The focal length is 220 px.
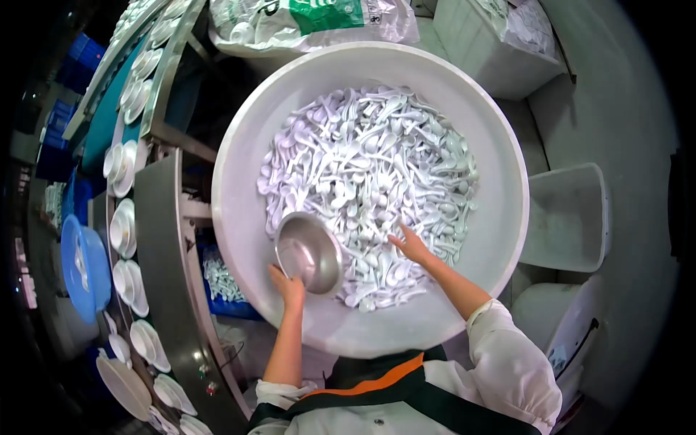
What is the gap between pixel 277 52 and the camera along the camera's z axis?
0.526 m

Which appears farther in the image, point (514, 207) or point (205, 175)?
point (205, 175)

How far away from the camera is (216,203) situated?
519 millimetres

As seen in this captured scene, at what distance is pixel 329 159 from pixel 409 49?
44.3 centimetres

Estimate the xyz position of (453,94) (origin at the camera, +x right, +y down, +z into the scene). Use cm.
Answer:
(37.1, -38.1, 63.2)

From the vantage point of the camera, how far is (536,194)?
3.432ft

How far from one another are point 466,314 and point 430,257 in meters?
0.158

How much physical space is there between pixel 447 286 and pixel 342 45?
2.273 ft

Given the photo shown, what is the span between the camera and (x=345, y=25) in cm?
51.6

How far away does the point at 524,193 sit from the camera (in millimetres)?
470

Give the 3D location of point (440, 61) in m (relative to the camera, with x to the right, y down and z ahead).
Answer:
(0.279, -0.427, 0.517)

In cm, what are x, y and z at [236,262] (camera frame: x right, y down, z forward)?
(-27.7, 14.4, 50.4)

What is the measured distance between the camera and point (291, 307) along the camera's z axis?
0.421 m

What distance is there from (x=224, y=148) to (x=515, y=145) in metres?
0.815

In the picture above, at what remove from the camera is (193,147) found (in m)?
0.558

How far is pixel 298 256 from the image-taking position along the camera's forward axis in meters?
0.670

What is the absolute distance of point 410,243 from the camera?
1.746 feet

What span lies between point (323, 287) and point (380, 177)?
382 mm

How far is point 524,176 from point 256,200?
828 mm
